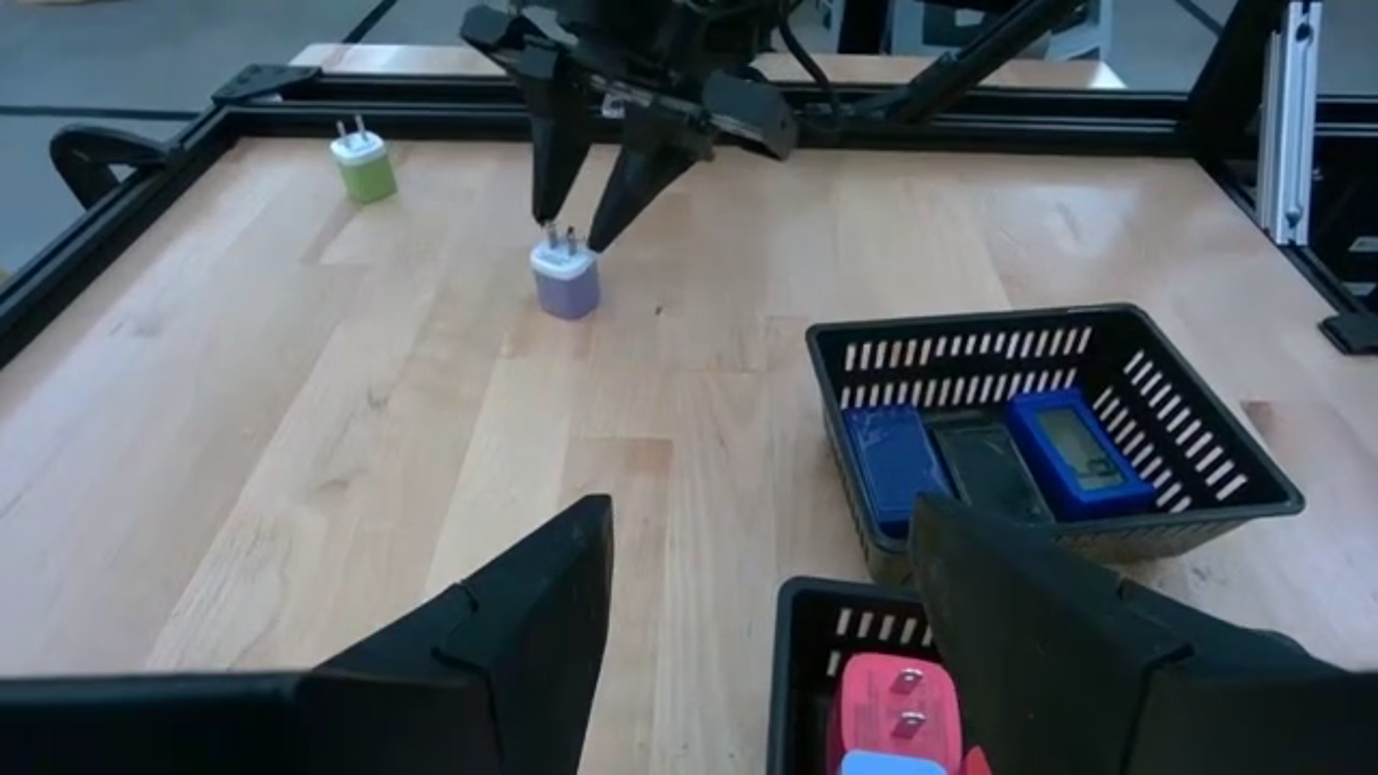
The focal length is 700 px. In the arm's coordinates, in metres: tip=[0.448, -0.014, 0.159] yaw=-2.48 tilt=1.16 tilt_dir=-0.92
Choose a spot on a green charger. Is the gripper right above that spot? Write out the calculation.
Green charger: pixel (360, 160)
Going straight down, the gripper lands: below the image
Offset right in the image: about -0.225 m
Offset up in the image: about 0.360 m
Image right, in the arm's axes = (cos(yaw), sin(yaw)) = (cos(-2.48), sin(-2.48)) = (-0.789, -0.614)
Image up, in the arm's axes = (-sin(yaw), cos(yaw)) = (0.614, -0.789)
Move = offset right * image right + offset up * image up = -0.225 * (-0.789, -0.614) + 0.360 * (0.614, -0.789) = (0.399, -0.146) m
Goal = tip + move = (0.448, -0.014) + (0.399, -0.146) = (0.847, -0.160) m
Length of the move = sqrt(0.399^2 + (-0.146)^2) = 0.425 m
Lined up (within 0.02 m)? 0.425 >= 0.02, so no
